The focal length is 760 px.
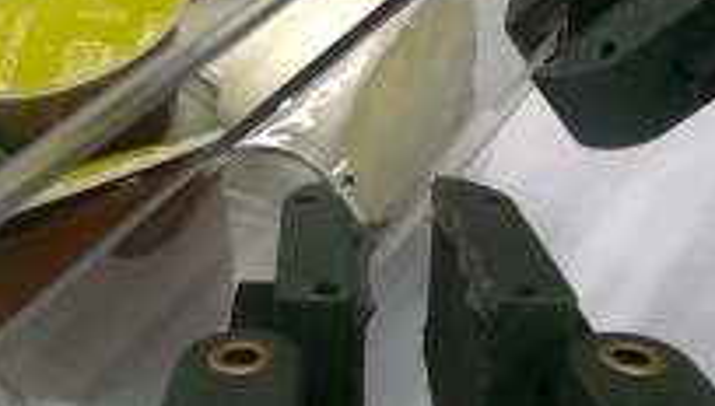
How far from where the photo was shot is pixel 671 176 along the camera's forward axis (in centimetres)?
23.8

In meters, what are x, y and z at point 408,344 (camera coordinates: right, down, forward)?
(0.013, 0.036, 0.193)

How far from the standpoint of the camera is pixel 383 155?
0.120 meters

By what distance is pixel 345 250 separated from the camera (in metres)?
0.090

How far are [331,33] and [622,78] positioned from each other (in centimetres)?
4.5

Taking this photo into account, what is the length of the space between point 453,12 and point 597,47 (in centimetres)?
2.3

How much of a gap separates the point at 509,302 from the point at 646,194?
6.89 inches

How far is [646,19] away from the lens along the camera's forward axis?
11.5 centimetres

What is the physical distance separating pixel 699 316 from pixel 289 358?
167 millimetres

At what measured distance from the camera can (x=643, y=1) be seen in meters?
0.117

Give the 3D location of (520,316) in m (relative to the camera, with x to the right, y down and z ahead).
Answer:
(0.016, 0.011, 0.075)

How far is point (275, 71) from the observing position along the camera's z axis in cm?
12.1

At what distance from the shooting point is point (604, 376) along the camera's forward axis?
6.9 centimetres

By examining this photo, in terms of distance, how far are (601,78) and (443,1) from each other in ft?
0.087

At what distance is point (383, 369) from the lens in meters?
0.188

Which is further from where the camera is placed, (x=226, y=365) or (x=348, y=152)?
(x=348, y=152)

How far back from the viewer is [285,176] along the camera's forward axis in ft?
0.365

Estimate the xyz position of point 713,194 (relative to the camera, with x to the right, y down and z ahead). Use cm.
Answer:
(10.9, -0.2, 23.5)

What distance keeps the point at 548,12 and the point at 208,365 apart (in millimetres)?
85
